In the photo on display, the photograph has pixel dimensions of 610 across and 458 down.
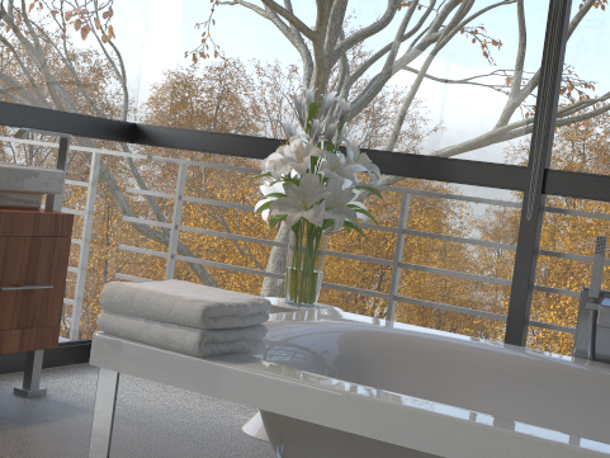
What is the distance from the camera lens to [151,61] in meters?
7.68

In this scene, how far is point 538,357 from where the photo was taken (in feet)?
11.4

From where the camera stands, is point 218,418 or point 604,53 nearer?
point 218,418

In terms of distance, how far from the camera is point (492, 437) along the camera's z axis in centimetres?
229

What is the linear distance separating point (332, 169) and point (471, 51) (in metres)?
2.51

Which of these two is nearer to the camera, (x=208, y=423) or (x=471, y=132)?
(x=208, y=423)

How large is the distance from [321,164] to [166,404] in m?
1.17

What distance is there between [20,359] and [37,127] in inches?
37.5

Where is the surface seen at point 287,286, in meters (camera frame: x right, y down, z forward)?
(-0.07, 0.21, 4.09)

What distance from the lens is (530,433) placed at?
2.29 metres

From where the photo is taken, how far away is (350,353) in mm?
3495

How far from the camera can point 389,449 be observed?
103 inches

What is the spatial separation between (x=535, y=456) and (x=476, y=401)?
3.93ft

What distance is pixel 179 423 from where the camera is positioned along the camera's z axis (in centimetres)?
408

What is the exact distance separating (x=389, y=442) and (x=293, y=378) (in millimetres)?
254

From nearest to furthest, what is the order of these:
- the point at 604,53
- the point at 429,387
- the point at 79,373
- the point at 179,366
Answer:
the point at 179,366 < the point at 429,387 < the point at 79,373 < the point at 604,53

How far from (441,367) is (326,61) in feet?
44.7

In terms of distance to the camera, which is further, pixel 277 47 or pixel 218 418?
pixel 277 47

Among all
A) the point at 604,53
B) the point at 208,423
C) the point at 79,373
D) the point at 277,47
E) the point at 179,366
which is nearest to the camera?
the point at 179,366

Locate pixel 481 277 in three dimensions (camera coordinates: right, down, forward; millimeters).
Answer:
(1192, 325, 7888)

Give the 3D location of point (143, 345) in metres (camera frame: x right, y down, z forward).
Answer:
(-0.38, 0.28, 2.67)

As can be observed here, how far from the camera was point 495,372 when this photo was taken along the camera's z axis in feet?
11.3

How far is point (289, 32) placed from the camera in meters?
18.2
